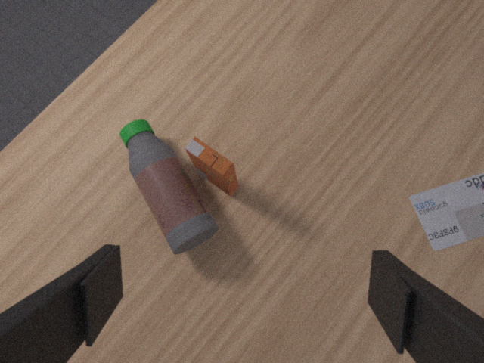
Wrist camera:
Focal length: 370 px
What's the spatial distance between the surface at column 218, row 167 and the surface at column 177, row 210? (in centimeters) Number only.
5.3
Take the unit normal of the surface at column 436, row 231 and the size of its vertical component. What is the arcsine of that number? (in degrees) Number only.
90
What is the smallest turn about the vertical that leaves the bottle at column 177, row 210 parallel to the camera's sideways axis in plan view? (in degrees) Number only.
59
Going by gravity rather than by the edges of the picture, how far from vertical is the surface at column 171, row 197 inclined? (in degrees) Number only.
87
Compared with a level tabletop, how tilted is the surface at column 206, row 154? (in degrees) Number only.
0
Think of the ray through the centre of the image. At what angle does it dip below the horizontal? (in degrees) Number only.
74
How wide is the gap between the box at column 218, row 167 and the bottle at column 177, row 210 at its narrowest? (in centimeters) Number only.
0.9
